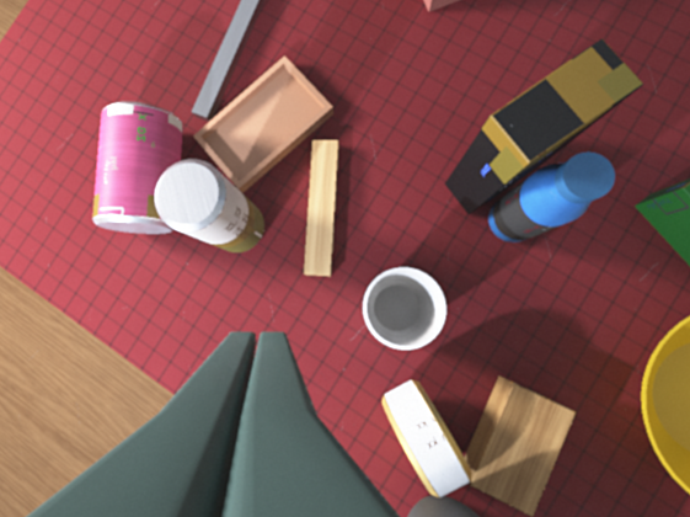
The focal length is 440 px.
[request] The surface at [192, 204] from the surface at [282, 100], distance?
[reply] Roughly 19.2 cm.
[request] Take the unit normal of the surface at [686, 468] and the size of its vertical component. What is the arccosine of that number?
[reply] Roughly 54 degrees.
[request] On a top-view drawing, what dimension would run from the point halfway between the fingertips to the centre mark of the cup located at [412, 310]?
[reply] Roughly 5.8 cm.
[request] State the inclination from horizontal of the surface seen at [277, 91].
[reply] Roughly 0 degrees.
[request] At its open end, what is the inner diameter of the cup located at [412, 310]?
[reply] Roughly 5.7 cm.
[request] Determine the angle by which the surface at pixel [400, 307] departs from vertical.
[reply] Roughly 90 degrees.
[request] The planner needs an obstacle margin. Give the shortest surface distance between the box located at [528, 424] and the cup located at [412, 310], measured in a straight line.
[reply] Roughly 8.0 cm.
